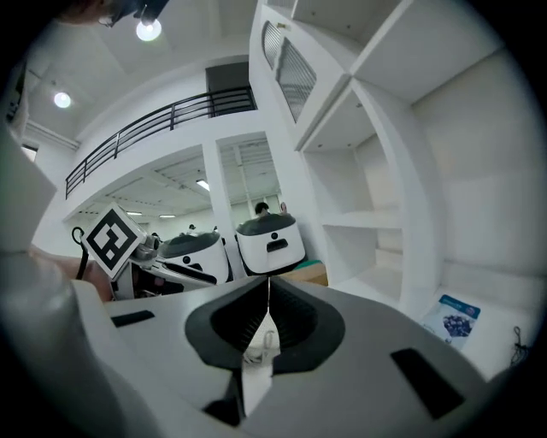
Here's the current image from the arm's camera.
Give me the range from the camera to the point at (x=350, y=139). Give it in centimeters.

35 centimeters

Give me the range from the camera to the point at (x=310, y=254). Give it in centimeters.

127 centimeters

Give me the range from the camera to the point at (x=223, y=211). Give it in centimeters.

170 centimeters

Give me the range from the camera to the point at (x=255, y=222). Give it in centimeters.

101 centimeters

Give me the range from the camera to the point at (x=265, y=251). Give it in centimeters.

96 centimeters

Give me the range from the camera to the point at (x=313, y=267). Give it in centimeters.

80 centimeters

